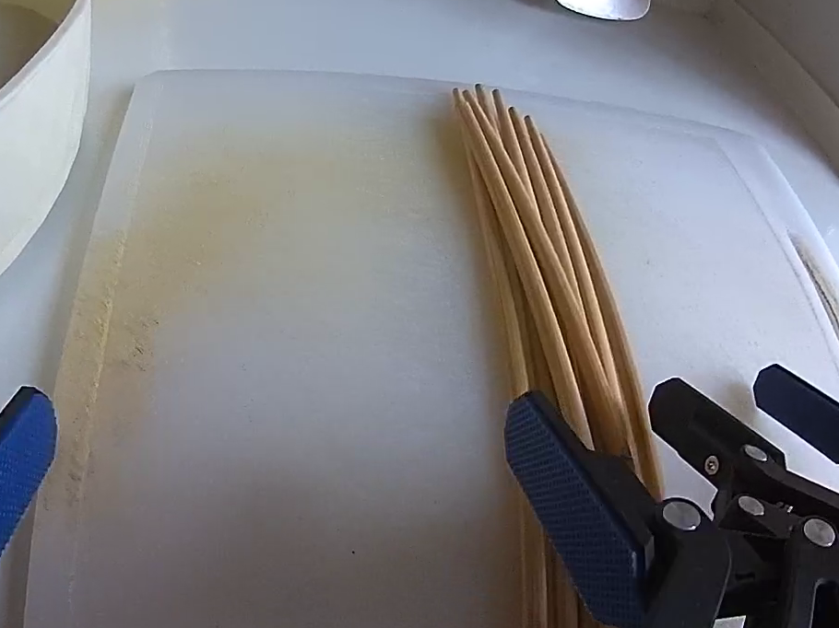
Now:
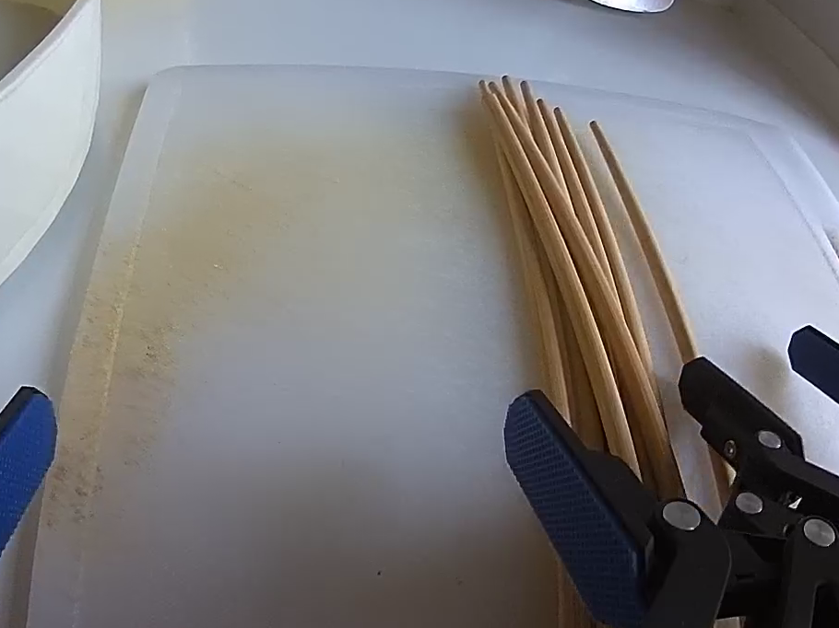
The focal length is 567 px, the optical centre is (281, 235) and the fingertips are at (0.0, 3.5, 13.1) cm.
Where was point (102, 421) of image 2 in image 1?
[93, 409]
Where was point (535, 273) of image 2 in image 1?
[501, 273]
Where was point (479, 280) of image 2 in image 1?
[448, 279]
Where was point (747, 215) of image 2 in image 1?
[712, 221]
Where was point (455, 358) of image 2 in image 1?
[424, 353]
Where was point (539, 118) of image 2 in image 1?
[510, 126]
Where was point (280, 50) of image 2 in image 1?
[261, 54]
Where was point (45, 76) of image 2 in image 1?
[42, 82]
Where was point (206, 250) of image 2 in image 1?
[189, 248]
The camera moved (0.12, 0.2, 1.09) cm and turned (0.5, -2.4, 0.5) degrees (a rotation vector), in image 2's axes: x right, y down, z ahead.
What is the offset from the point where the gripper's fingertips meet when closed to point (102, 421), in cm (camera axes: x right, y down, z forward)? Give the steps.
In image 1: (93, 409)
Lens distortion: noticeable, but triangulation still works here
Corrected for the turn = (93, 409) rotated by (-0.5, 2.4, -0.5) degrees = (120, 414)
Parallax in x = 120 − 102 = 18 px
Pixels from centre = 120 − 281 = -161 px
Depth = (focal length × move right − pixels from centre × move ahead) ÷ parallax = (567 × 0.12 − (-161) × 1.09) ÷ 18 = (68.04 − (-175.49)) ÷ 18 = 243.53 ÷ 18 = 13.5 cm
Right of the camera ≈ -4.6 cm
Down from the camera ≈ 4.8 cm
Offset = (right, down, depth) − fingertips = (-4.6, 4.8, 13.5) − (0.0, 3.5, 13.1) = (-4.6, 1.3, 0.4) cm
Between the fingers? maybe
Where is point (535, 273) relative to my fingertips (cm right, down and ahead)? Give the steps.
In image 1: (501, 273)
Lens distortion: too large to triangulate
Depth by eye ≈ 17.0 cm
Right of the camera ≈ 8.2 cm
Down from the camera ≈ 1.2 cm
Offset = (right, down, depth) − fingertips = (8.2, 1.2, 17.0) − (0.0, 3.5, 13.1) = (8.2, -2.3, 3.9) cm
Between the fingers? no
